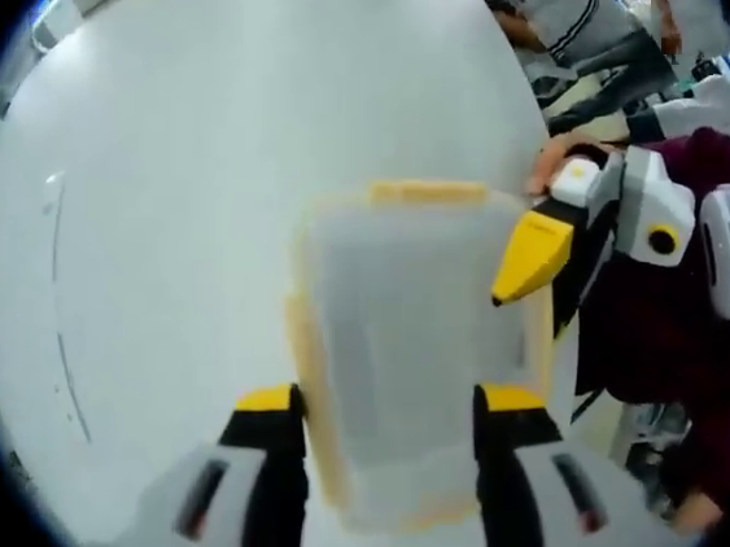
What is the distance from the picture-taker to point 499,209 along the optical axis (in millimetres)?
220

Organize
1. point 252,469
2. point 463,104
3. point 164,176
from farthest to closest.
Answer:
1. point 463,104
2. point 164,176
3. point 252,469

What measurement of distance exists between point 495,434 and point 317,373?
0.144m

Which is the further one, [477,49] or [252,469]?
[477,49]

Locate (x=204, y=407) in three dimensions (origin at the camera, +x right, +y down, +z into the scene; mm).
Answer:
(-128, 106, 169)

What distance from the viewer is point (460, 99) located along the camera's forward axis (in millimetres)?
218

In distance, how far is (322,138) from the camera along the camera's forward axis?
19.3 centimetres

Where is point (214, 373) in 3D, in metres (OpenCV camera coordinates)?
(-0.114, 0.076, 0.172)

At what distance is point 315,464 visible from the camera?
0.597 feet

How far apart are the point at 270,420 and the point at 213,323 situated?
0.121 m

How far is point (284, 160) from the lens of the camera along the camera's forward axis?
0.187 metres

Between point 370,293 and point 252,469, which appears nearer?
point 252,469

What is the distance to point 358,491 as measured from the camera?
187 mm

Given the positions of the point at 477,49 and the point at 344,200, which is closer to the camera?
the point at 344,200

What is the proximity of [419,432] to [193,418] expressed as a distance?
18.7cm

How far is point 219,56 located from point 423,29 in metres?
0.229

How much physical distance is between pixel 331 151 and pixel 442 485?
12.66 inches

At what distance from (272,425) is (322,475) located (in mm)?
158

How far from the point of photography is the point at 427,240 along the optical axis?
0.672 feet

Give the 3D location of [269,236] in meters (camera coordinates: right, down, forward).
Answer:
(-0.068, -0.025, 0.184)

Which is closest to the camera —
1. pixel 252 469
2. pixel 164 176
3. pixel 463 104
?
pixel 252 469

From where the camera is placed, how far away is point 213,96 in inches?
6.92

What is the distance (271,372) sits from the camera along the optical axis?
18.1cm
